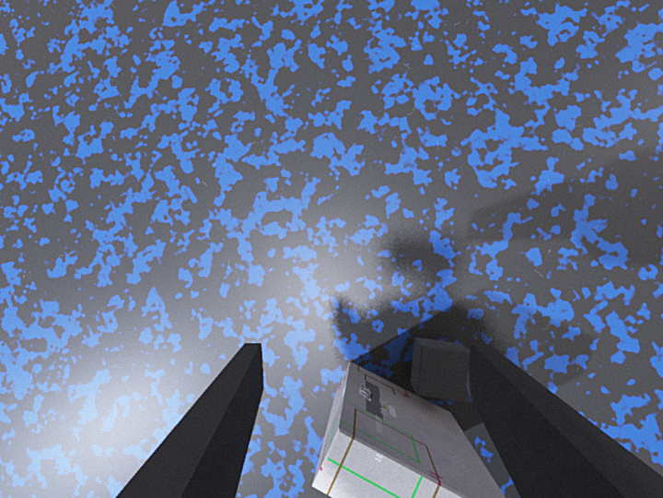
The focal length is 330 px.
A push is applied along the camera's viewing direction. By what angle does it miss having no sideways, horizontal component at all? about 8 degrees
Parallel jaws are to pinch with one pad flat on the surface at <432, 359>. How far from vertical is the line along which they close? about 0 degrees
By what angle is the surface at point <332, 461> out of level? about 0 degrees
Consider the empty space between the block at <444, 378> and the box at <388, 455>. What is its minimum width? about 0.2 inches
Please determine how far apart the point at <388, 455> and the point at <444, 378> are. about 3.2 inches
